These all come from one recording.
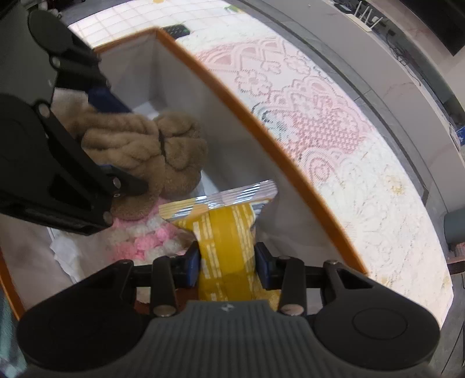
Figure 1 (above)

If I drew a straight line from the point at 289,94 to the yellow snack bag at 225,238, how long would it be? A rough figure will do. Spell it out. two hundred ninety-four millimetres
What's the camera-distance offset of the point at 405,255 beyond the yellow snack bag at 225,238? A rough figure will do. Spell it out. one hundred sixty-eight millimetres
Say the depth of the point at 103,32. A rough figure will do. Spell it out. two hundred eighty-nine millimetres
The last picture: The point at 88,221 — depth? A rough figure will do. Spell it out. ninety-three millimetres
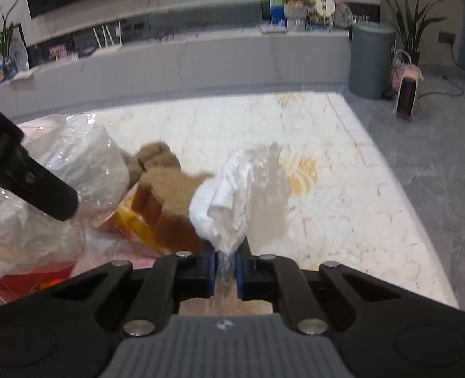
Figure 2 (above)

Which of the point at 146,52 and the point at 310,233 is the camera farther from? the point at 146,52
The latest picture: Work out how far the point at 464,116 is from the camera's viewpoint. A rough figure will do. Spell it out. one thousand one hundred ninety-seven millimetres
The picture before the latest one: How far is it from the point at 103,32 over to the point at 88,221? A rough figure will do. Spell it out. four hundred forty-four millimetres
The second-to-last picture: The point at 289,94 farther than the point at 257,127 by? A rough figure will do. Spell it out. one hundred seventy-one millimetres
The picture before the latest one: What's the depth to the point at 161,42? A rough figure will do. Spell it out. one hundred sixty-eight millimetres
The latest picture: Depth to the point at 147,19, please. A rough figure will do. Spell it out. one thousand five hundred eighty-five millimetres
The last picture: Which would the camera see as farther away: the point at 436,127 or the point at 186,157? the point at 436,127
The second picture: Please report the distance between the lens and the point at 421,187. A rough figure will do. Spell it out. eight hundred forty-eight millimetres
